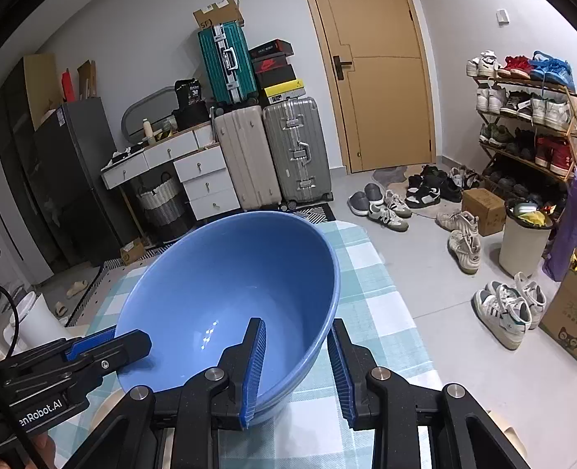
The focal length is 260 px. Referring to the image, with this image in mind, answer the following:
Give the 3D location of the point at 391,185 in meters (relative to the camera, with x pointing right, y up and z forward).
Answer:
(0.891, 0.442, 2.054)

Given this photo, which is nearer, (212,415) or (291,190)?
(212,415)

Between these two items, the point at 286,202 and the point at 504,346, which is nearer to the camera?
the point at 504,346

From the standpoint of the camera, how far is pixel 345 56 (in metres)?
1.92

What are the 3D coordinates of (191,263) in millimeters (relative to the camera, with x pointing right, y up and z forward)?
(-95, -27, 233)

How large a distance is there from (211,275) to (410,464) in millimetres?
225

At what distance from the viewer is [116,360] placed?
0.439 feet

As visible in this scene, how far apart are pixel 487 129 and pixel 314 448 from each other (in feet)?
6.21

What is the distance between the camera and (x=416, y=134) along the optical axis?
2.33 metres

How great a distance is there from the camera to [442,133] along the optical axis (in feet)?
7.14

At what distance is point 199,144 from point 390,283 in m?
1.76

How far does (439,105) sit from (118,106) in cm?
323.2

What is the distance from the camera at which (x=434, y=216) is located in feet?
4.94

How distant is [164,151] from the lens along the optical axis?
5.668 ft

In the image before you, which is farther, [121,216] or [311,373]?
[121,216]

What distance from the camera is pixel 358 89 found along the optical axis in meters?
2.10

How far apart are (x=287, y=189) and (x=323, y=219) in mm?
402

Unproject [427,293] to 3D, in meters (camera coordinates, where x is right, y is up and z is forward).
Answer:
(0.638, -0.258, 1.011)

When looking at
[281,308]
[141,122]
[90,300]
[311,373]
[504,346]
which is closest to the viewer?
[281,308]

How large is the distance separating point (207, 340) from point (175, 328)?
0.109 ft

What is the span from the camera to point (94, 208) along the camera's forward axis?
1815 millimetres

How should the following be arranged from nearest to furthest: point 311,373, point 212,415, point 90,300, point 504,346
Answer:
point 212,415
point 311,373
point 504,346
point 90,300

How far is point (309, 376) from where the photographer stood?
12.87 inches
